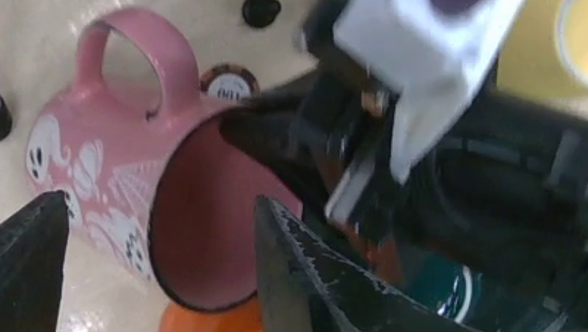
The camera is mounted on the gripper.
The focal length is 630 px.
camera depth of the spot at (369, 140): 17.6cm.
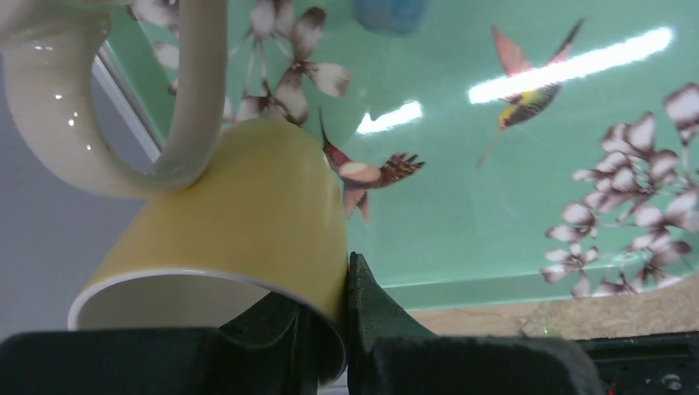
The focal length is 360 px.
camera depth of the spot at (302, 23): 16.9cm.
